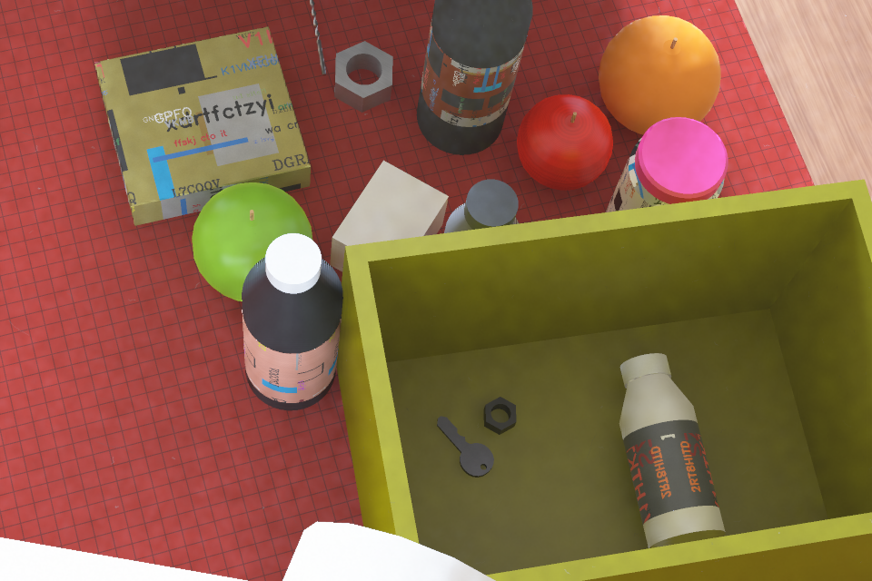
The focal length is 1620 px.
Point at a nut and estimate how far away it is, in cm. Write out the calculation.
Location: (366, 61)
Opposite edges: (363, 42), (363, 111)
Apparent size = 111 - 42 = 69 px
Actual size ~ 4.8 cm
Distance = focal length * actual size / apparent size = 1620 * 4.8 / 69 = 112.7 cm
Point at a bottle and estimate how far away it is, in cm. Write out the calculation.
Location: (667, 457)
Opposite edges: (627, 458), (702, 441)
Apparent size = sqrt((702 - 627)**2 + (458 - 441)**2) = 77 px
Actual size ~ 4.6 cm
Distance = focal length * actual size / apparent size = 1620 * 4.6 / 77 = 96.8 cm
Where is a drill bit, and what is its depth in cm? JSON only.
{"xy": [318, 40], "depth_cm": 112.0}
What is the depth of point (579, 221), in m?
0.898
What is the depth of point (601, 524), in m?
1.005
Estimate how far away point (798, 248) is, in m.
0.978
